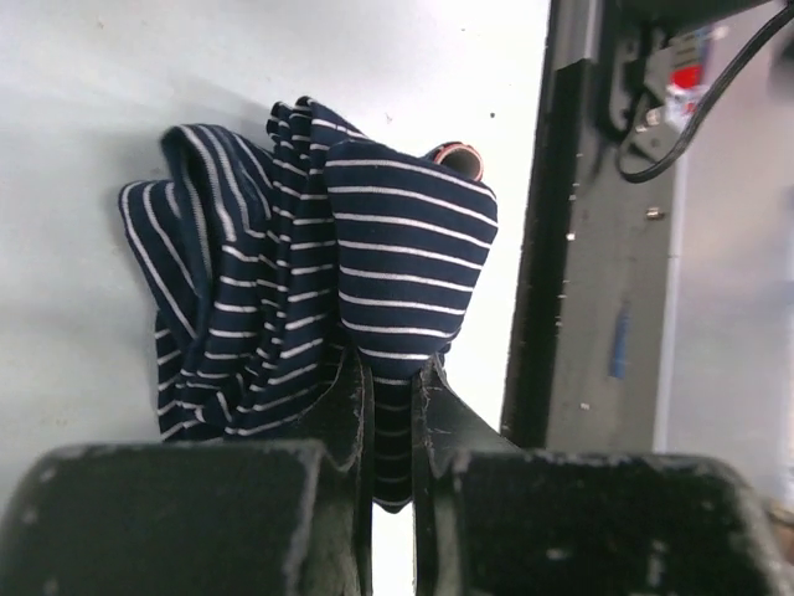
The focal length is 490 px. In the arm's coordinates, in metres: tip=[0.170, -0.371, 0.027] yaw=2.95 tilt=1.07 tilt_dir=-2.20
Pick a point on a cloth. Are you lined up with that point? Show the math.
Cloth: at (324, 242)
Where the gripper would land if lowered straight down: (356, 355)
Error right in the picture ~ -0.029 m
Error up in the picture ~ 0.032 m
Picture right, in the arm's axes = (cos(yaw), sin(yaw)) = (cos(2.95), sin(2.95)) = (-0.982, 0.190)
Picture up, in the arm's axes = (-sin(yaw), cos(yaw)) = (-0.190, -0.982)
Move = error right * picture right + error up * picture up = -0.029 * (-0.982, 0.190) + 0.032 * (-0.190, -0.982) = (0.022, -0.037) m
New position = tip + move = (0.170, -0.371) + (0.022, -0.037) = (0.192, -0.408) m
Length of the move = sqrt(0.022**2 + (-0.037)**2) = 0.043 m
Lined up (within 0.02 m)? 0.043 >= 0.02, so no
